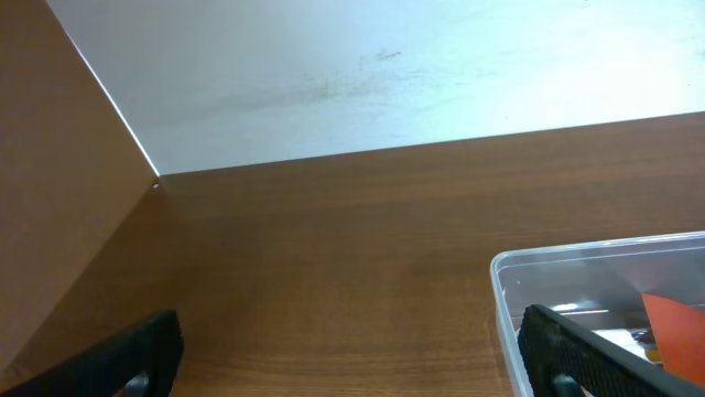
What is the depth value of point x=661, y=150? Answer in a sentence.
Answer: The camera sees point x=661, y=150 at a depth of 20.7 in.
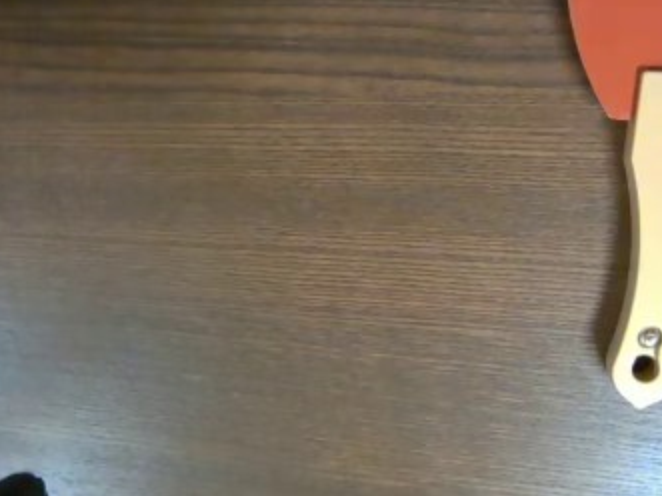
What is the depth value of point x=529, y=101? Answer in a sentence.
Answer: The camera sees point x=529, y=101 at a depth of 10.3 in.
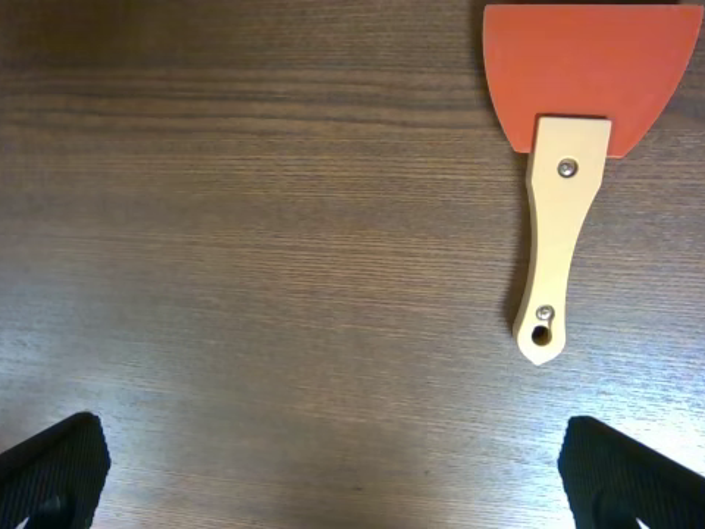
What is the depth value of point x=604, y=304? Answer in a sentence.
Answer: The camera sees point x=604, y=304 at a depth of 10.6 in.
